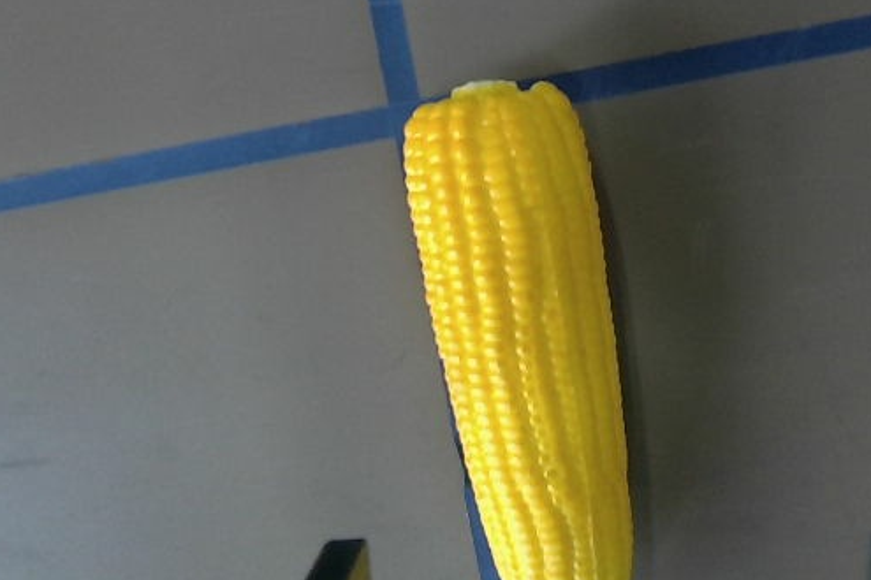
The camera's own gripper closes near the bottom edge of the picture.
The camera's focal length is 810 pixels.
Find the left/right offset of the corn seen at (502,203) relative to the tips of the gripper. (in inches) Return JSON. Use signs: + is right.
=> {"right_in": -1.0}
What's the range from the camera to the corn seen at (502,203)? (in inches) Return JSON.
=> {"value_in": 8.6}
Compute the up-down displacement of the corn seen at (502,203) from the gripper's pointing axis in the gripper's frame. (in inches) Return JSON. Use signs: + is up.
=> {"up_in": 2.6}
